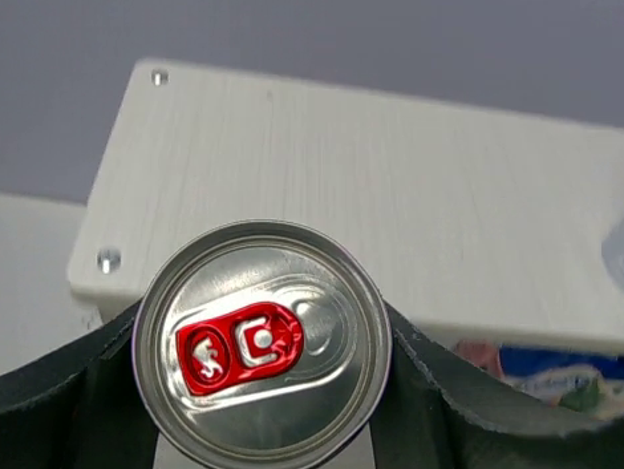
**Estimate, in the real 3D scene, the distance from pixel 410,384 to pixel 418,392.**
about 0.5 centimeters

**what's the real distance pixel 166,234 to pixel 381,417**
about 19.6 centimeters

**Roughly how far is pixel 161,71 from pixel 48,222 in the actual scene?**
about 40.3 centimeters

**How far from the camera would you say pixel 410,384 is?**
about 9.0 centimeters

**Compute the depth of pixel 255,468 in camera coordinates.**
about 9.7 centimeters

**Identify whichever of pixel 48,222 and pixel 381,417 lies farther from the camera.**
pixel 48,222

